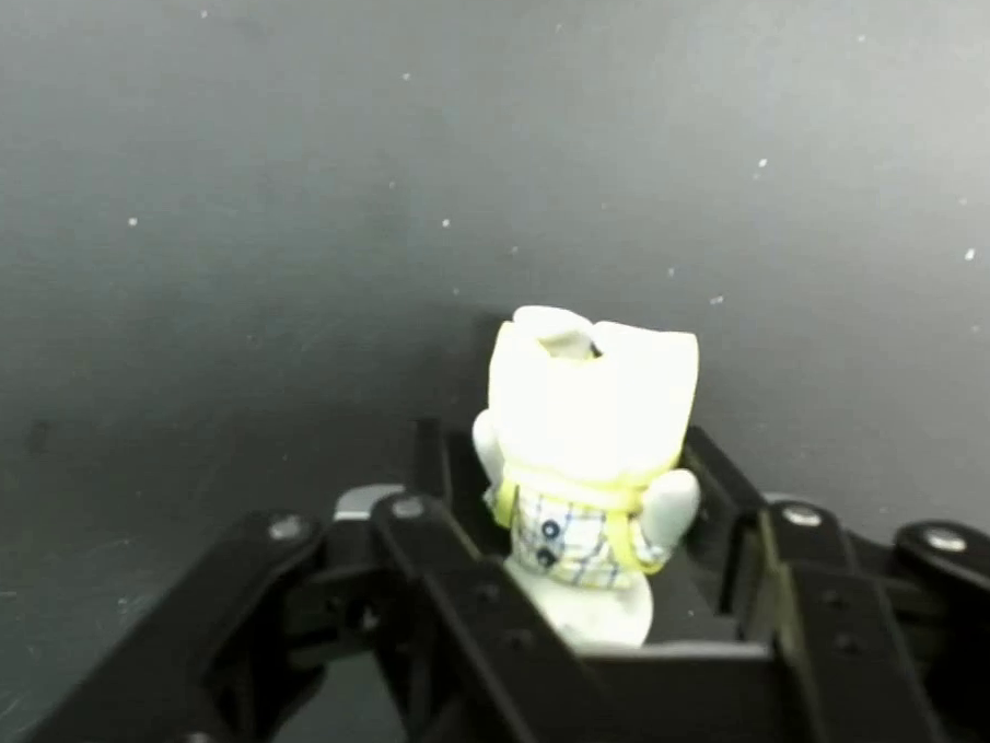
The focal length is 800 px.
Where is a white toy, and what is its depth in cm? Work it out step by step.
Pixel: (584, 422)
Edge pixels: (490, 479), (696, 479)
Apparent size = 696 - 490 = 206 px
Real size: about 4.3 cm
Depth = focal length * real size / apparent size = 800 * 4.3 / 206 = 16.7 cm
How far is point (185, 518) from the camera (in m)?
0.186
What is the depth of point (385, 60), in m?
0.161
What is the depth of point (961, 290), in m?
0.174
